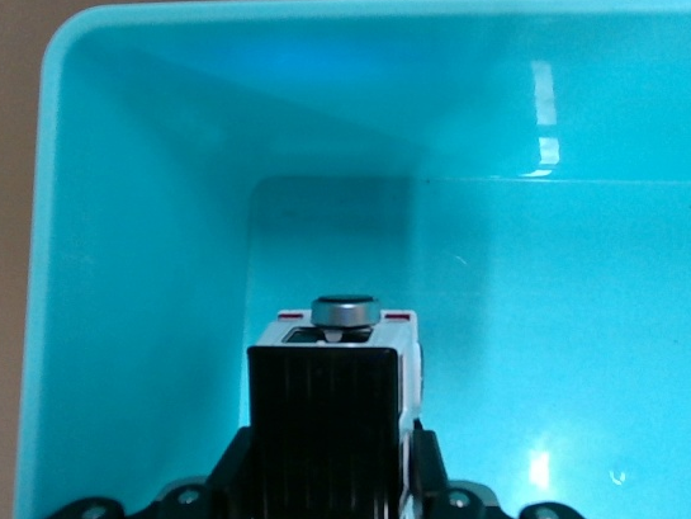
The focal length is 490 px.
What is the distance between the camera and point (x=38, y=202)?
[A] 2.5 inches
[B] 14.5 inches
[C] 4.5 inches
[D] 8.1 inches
C
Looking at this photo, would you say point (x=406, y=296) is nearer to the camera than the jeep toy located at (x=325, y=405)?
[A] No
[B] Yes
A
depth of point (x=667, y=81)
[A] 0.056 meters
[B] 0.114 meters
B
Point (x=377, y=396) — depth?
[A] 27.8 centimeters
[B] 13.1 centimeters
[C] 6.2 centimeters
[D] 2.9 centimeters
B
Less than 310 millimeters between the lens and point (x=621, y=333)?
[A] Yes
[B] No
A
